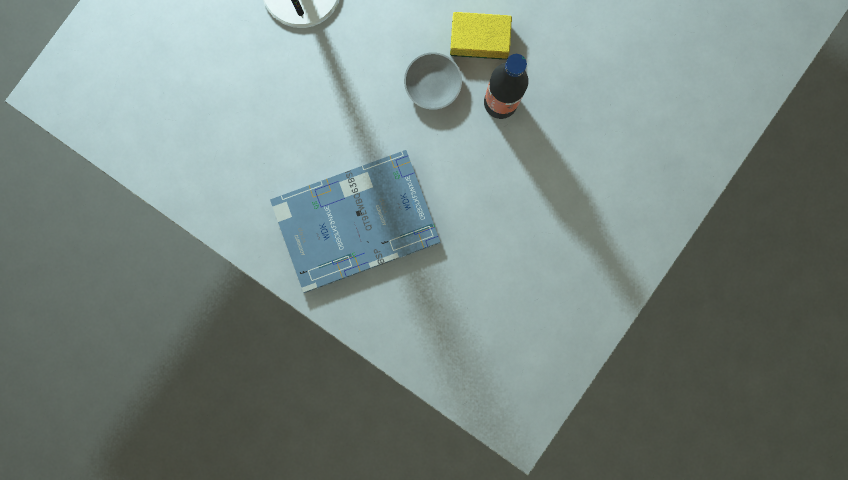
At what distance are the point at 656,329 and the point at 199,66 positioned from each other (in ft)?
4.40

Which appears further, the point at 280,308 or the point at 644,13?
the point at 280,308

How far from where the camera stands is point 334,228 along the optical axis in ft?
4.29

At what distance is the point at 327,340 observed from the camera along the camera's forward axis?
2.03m

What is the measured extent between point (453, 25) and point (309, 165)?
13.62 inches

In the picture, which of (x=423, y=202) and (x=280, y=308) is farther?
(x=280, y=308)

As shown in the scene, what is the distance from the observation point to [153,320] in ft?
6.68

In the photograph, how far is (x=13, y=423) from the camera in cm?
202.2

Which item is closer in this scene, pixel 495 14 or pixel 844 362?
pixel 495 14

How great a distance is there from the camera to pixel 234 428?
6.626 feet

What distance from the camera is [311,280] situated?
1.30m

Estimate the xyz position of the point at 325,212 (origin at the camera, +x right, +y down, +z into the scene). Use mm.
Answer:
(-169, -47, 1308)

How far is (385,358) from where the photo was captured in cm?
131.3

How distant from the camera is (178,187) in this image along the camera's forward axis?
1.33m

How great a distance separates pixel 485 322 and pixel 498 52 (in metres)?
0.46

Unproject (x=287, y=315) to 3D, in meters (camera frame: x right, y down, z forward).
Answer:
(-0.364, 0.202, 2.037)

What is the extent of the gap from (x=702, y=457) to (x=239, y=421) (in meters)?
1.23
